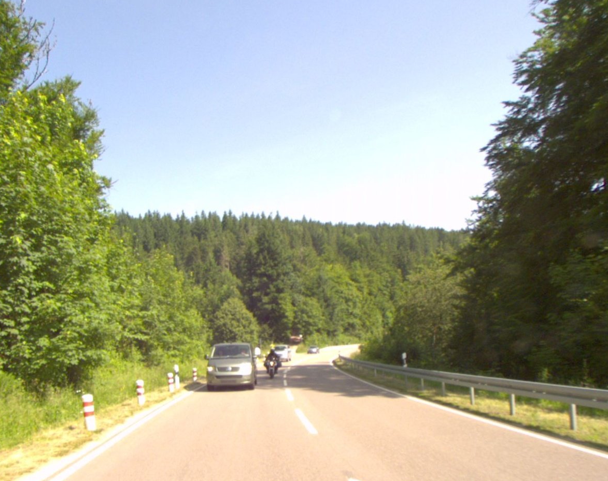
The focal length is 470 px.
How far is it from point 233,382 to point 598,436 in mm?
11530

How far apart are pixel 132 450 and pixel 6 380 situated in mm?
5209

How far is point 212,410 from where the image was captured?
1240 centimetres

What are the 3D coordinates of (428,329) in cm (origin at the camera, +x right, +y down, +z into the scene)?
(1434, 1071, 5812)

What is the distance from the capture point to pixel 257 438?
8.32 meters

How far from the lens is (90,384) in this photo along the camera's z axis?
527 inches

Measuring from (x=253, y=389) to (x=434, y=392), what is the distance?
22.5 ft

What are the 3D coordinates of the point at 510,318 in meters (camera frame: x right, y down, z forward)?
(10.58, 4.30, 26.58)

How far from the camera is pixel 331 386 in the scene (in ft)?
64.6

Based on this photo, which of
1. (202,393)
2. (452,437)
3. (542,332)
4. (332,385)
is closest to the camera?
(452,437)

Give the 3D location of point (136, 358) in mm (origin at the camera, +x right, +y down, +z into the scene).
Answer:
(-8509, 5767, 22298)

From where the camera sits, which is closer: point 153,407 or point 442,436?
point 442,436

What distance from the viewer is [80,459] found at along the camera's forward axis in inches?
259

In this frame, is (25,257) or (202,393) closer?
(25,257)

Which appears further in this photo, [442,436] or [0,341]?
[0,341]

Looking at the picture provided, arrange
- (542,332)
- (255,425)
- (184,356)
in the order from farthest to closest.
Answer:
(184,356) > (542,332) > (255,425)

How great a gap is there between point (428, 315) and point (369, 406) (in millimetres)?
47628

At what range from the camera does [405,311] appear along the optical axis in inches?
2543

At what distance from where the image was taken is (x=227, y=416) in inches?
440

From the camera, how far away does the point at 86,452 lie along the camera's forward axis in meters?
7.13

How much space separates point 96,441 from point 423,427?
662 cm

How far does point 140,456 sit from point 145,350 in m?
19.0

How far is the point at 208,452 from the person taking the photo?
7109mm
